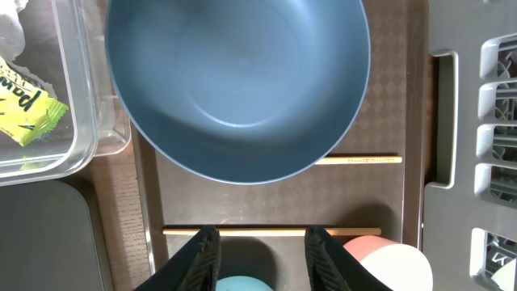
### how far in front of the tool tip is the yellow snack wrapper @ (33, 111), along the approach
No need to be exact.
The yellow snack wrapper @ (33, 111): 4 in.

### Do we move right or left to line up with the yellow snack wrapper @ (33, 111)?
I'm going with left.

